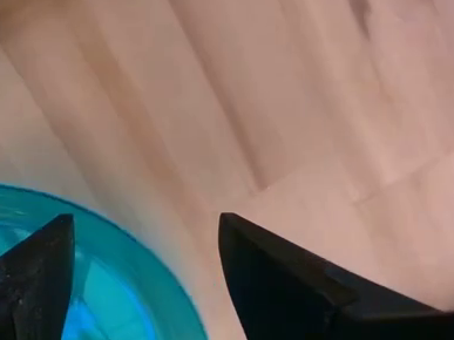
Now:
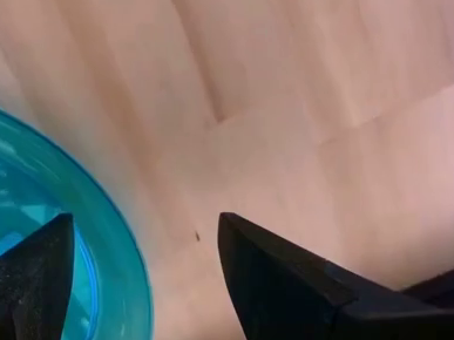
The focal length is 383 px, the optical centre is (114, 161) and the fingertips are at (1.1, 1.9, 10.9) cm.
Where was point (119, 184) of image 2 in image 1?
[171, 249]
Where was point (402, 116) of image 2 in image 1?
[436, 170]
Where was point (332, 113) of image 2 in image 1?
[367, 171]
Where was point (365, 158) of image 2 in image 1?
[404, 211]
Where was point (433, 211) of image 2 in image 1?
out of view
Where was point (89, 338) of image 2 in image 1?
out of view
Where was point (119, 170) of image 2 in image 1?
[172, 239]
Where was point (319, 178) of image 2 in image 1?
[361, 232]
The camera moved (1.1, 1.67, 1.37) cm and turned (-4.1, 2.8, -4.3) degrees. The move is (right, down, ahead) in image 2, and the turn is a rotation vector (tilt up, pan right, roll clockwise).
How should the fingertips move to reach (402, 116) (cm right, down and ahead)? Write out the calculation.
Match in image 1: (436, 170)
Lens distortion: small
With the camera's turn undone = (436, 170) rotated by (4.1, -2.8, 4.3) degrees = (404, 165)
Disparity in y = 165 - 116 = 49 px
Pixels from centre = 165 - 161 = 4 px
Depth = (focal length · move down - pixels from centre · move ahead) / disparity = (383 · 1.67 - 4 · 1.37) / 49 = (639.61 - 5.48) / 49 = 634.13 / 49 = 12.9 cm
Right of the camera = (x - centre x) · depth / focal length = (402 - 114) · 12.9 / 383 = 9.7 cm
Down from the camera = (y - centre y) · depth / focal length = (116 - 161) · 12.9 / 383 = -1.5 cm
From the fingertips = (right, down, depth) - fingertips = (9.7, -1.5, 12.9) - (1.1, 1.9, 10.9) = (8.6, -3.4, 2.0) cm
Is that point where the fingertips would close? no
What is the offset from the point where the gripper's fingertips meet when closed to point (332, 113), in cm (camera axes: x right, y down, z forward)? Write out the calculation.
Match in image 1: (367, 171)
Lens distortion: small
With the camera's turn undone = (367, 171) rotated by (4.1, -2.8, 4.3) degrees = (340, 161)
Disparity in y = 161 - 113 = 48 px
Pixels from centre = 161 - 161 = 0 px
Depth = (focal length · move down - pixels from centre · move ahead) / disparity = (383 · 1.67 - 0 · 1.37) / 48 = (639.61 - 0) / 48 = 639.61 / 48 = 13.3 cm
Right of the camera = (x - centre x) · depth / focal length = (332 - 114) · 13.3 / 383 = 7.6 cm
Down from the camera = (y - centre y) · depth / focal length = (113 - 161) · 13.3 / 383 = -1.7 cm
From the fingertips = (right, down, depth) - fingertips = (7.6, -1.7, 13.3) - (1.1, 1.9, 10.9) = (6.5, -3.6, 2.4) cm
Is that point where the fingertips would close? no
